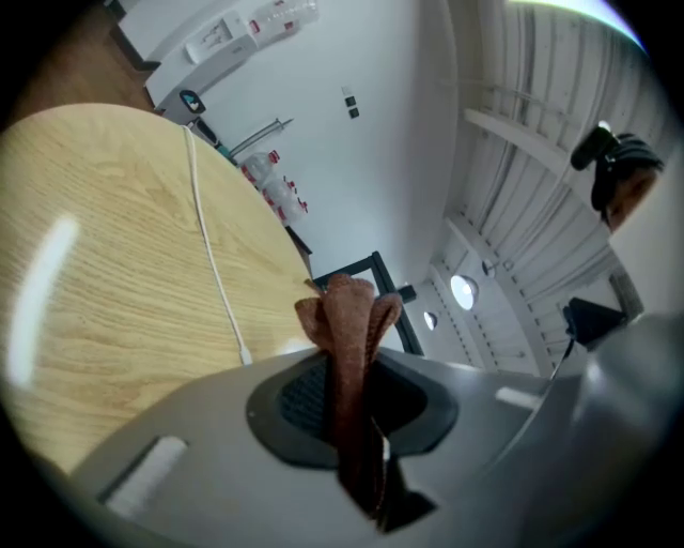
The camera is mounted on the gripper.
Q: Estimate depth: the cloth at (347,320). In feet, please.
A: 0.3 feet
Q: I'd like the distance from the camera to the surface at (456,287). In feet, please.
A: 6.3 feet
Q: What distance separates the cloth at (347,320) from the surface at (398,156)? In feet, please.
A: 6.9 feet
